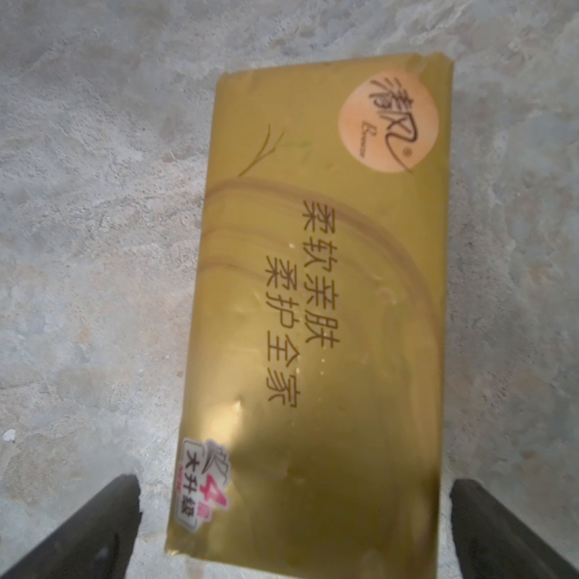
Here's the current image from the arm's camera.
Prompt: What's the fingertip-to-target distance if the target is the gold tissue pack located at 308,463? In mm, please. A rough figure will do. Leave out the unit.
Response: 9

